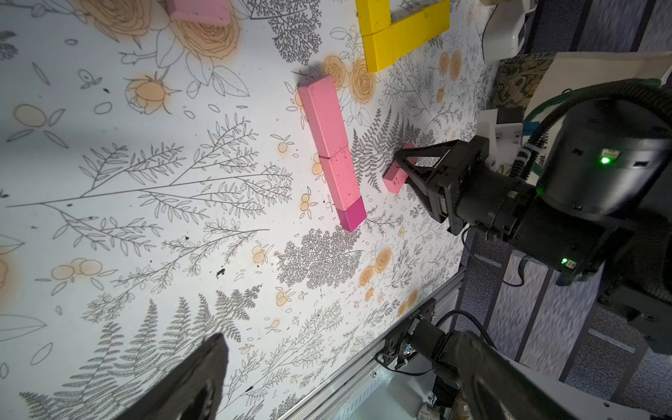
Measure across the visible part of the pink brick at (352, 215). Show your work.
Real span ≈ 3.3 cm
Edges: (340, 222), (365, 210)
Span in the image = √((365 - 340)² + (222 - 210)²) = 28 px
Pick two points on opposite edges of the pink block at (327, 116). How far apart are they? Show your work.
Real span ≈ 3.1 cm
Edges: (308, 122), (341, 112)
Span in the image = √((341 - 308)² + (122 - 112)²) = 34 px
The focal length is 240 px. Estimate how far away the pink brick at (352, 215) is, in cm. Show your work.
Depth = focal length · real span / span in the image = 240 · 3.3 / 28 = 28.3 cm
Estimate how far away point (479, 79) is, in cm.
43.7
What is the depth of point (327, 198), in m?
0.252
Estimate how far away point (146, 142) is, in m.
0.139
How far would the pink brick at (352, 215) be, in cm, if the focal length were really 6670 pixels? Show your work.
Depth = focal length · real span / span in the image = 6670 · 3.3 / 28 = 786.1 cm
